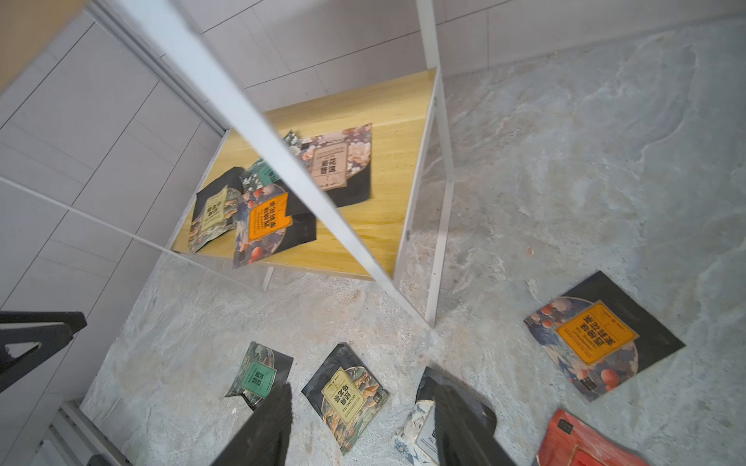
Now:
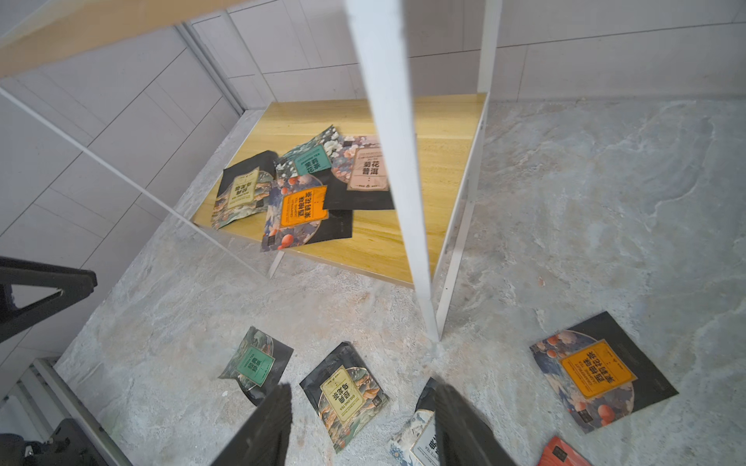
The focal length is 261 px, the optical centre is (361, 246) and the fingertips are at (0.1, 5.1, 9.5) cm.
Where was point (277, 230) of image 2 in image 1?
[246, 244]
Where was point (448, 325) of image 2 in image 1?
[440, 310]
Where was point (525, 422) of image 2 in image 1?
[527, 399]
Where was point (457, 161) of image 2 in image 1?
[412, 143]
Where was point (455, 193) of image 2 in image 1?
[412, 177]
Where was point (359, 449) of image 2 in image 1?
[365, 449]
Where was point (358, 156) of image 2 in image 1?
[315, 156]
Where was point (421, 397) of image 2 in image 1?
[420, 387]
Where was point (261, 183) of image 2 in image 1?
[229, 200]
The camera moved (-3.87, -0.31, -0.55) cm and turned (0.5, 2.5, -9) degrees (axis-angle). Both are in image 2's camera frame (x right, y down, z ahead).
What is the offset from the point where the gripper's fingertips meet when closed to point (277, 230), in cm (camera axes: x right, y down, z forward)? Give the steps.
Same point in image 1: (246, 244)
Lens distortion: small
With the camera's turn undone = (246, 244) rotated by (-0.5, -2.5, 9) degrees = (234, 227)
Shift in x = 234 - 277 = -43 px
Pixels from centre = 234 - 361 = -127 px
Depth = (focal length × move right - pixels from centre × move ahead) / shift = (261 × (-3.87) - (-127) × (-0.55)) / (-43) = (-1010.07 - 69.85) / (-43) = -1079.92 / (-43) = 25.1 cm
Right of the camera = (x - centre x) × depth / focal length = (277 - 361) × 25.1 / 261 = -8.1 cm
Down from the camera = (y - centre y) × depth / focal length = (230 - 246) × 25.1 / 261 = -1.5 cm
From the fingertips = (right, down, depth) - fingertips = (-8.1, -1.5, 25.1) - (0.1, 5.1, 9.5) = (-8.2, -6.6, 15.6) cm
Would the fingertips close on that exact spot? no
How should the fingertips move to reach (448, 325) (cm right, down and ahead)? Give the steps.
Same point in image 1: (440, 310)
Lens distortion: small
With the camera's turn undone = (440, 310) rotated by (-0.5, -2.5, 9) degrees = (417, 322)
Shift in x = 417 - 448 = -31 px
Pixels from centre = 417 - 361 = 56 px
Depth = (focal length × move right - pixels from centre × move ahead) / shift = (261 × (-3.87) - 56 × (-0.55)) / (-31) = (-1010.07 - (-30.8)) / (-31) = -979.27 / (-31) = 31.6 cm
Right of the camera ≈ 10.6 cm
Down from the camera ≈ 8.9 cm
From the fingertips = (right, down, depth) - fingertips = (10.6, 8.9, 31.6) - (0.1, 5.1, 9.5) = (10.5, 3.8, 22.1) cm
Would the fingertips close on that exact spot? no
